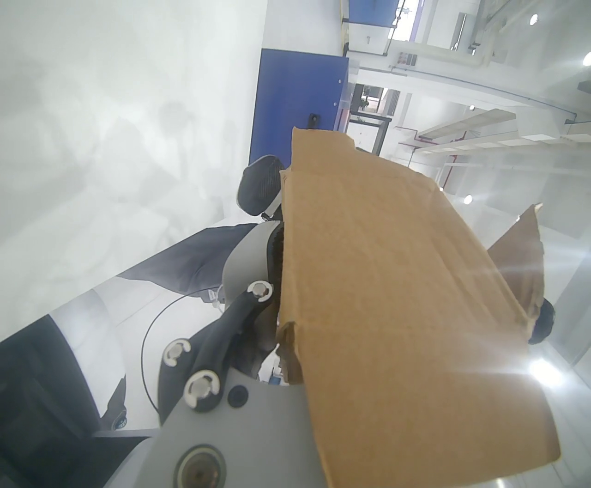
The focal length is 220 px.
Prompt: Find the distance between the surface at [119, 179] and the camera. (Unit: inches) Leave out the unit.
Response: 9.2

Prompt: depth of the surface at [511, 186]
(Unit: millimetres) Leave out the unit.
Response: 4864

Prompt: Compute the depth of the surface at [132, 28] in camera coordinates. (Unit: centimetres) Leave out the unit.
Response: 19.7

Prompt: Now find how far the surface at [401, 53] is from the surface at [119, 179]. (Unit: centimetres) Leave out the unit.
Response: 634.3

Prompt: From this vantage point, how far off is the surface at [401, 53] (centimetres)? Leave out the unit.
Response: 442.8

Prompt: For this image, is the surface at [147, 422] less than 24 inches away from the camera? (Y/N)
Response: N.

